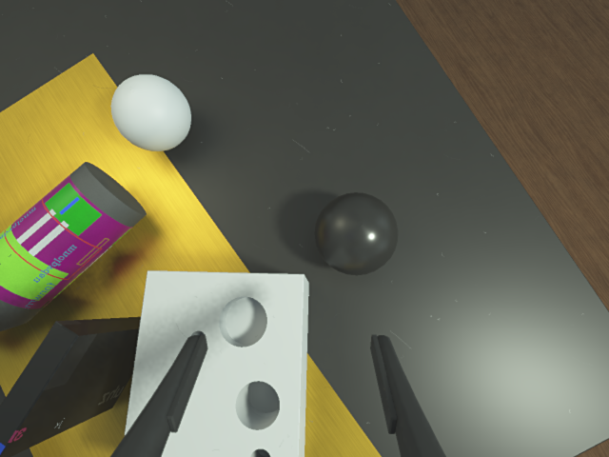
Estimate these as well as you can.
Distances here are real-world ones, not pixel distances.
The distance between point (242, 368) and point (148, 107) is 21.9 cm.
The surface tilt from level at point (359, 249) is 34°.
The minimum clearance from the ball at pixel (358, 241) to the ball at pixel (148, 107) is 14.9 cm.
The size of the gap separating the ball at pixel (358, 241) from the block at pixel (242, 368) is 2.1 cm.
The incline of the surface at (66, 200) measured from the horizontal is 2°.
